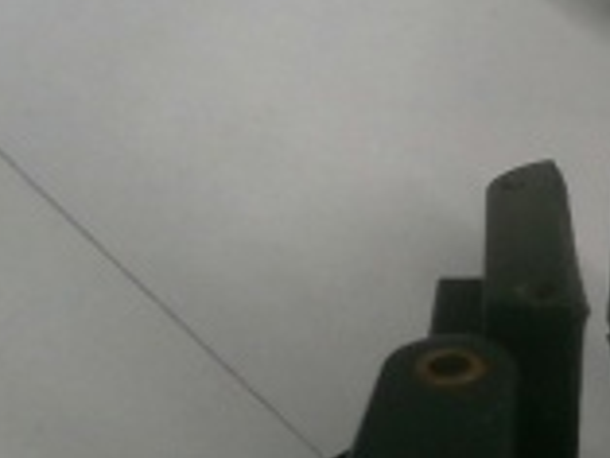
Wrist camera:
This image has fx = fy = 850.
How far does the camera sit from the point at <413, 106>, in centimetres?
approximately 14.2 cm
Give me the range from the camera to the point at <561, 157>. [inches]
approximately 5.3 in
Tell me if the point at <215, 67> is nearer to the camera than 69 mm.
no
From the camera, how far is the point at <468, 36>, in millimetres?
approximately 141 mm
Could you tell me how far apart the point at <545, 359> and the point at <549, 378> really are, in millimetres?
approximately 2 mm
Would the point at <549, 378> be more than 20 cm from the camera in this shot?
no
